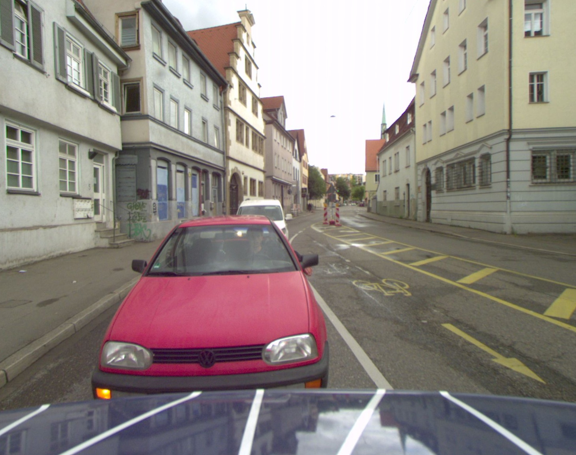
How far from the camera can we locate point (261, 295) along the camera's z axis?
305 cm

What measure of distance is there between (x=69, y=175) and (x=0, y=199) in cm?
299

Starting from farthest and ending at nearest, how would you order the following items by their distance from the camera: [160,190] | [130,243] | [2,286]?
[160,190] → [130,243] → [2,286]

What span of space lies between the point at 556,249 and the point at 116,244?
15.0 metres

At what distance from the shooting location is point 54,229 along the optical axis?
935cm

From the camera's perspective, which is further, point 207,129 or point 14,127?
point 207,129

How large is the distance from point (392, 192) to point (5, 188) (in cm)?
3333

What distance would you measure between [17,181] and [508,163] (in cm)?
1804

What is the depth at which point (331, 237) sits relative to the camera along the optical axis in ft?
57.4

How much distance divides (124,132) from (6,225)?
7055 millimetres

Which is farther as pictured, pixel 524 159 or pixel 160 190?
pixel 524 159

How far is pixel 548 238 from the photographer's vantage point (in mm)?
15430

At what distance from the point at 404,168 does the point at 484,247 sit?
1895 centimetres

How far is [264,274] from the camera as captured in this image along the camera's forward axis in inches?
166

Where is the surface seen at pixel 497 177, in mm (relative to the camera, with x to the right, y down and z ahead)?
(9372, -2283, 16982)

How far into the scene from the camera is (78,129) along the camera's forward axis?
33.1 feet

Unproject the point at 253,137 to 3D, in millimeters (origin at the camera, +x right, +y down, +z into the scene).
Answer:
(-3171, -7701, 30136)

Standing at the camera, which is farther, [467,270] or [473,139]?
[473,139]

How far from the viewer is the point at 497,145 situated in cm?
1693

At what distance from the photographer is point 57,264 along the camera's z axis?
29.9 ft

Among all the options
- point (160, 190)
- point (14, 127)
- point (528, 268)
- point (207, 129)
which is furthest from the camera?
point (207, 129)

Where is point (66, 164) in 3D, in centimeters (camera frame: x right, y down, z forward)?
(-664, -185, 1007)

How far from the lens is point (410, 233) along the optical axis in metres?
19.5
